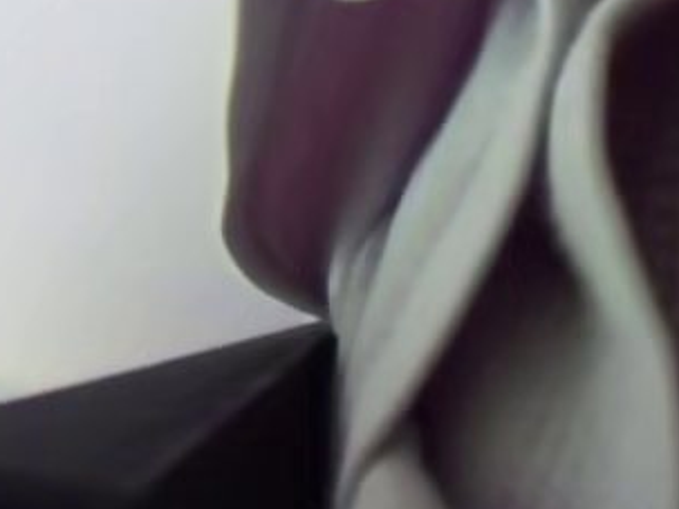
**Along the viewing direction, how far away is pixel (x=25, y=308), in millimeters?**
about 727 millimeters

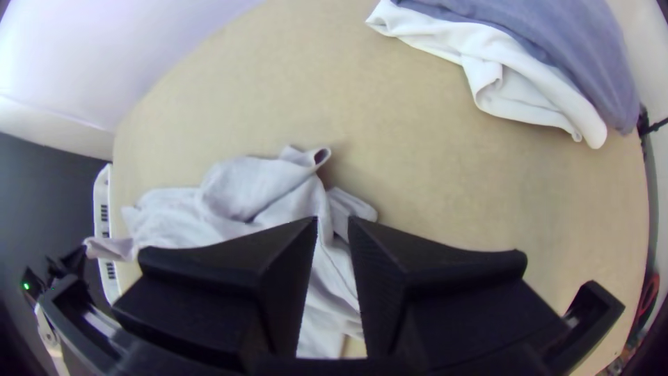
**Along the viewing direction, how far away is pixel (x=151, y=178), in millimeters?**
about 398 millimeters

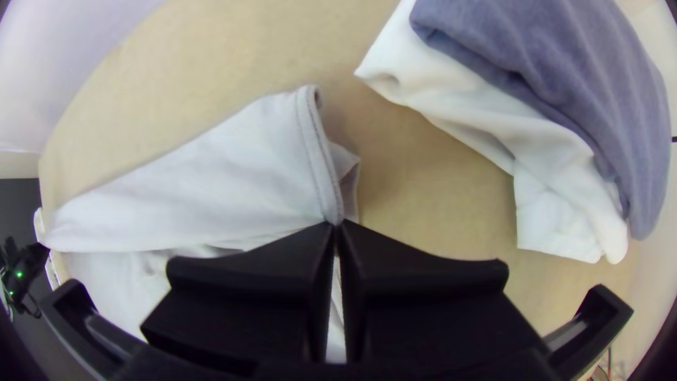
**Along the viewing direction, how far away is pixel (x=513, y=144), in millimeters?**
about 109 millimeters

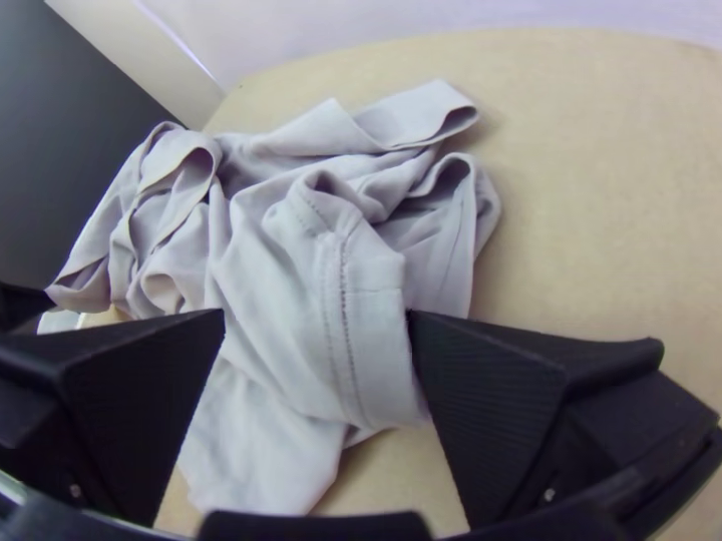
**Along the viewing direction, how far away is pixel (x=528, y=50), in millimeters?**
about 200 millimeters

